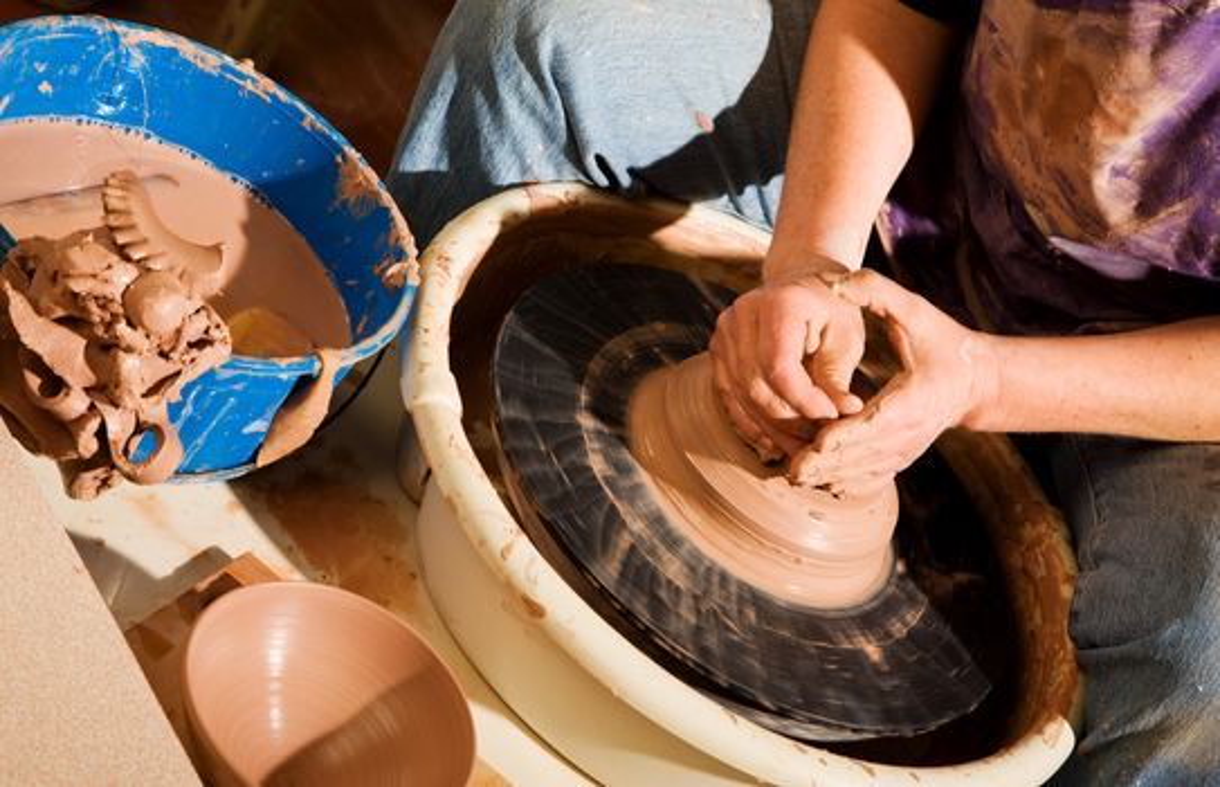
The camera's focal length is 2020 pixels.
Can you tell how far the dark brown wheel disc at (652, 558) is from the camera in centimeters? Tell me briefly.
Around 105.0 cm.
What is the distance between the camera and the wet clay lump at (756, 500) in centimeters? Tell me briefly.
Maybe 105.9 cm.
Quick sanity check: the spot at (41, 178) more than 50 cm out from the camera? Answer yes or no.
yes
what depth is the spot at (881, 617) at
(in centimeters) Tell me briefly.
It's 111.1 cm away.
